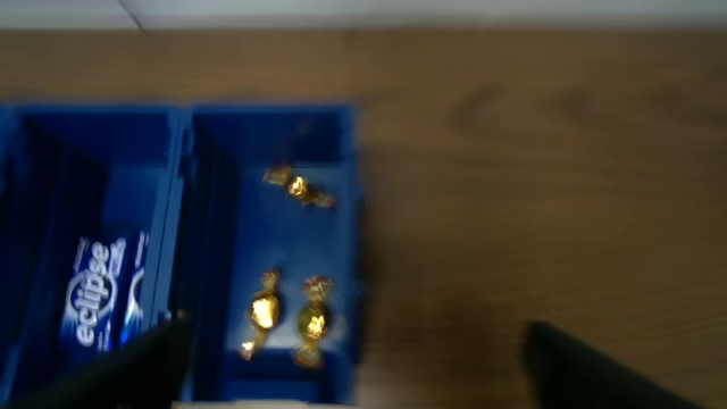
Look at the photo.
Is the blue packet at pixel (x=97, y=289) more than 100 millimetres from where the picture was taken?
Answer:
Yes.
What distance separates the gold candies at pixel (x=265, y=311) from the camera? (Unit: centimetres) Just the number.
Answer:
25.2
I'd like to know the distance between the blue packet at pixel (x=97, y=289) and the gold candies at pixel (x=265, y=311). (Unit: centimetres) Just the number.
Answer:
10.9
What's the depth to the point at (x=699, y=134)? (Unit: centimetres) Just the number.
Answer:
30.7
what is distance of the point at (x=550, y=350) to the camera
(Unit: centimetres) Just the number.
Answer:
8.4
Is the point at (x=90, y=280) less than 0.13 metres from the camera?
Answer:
No.
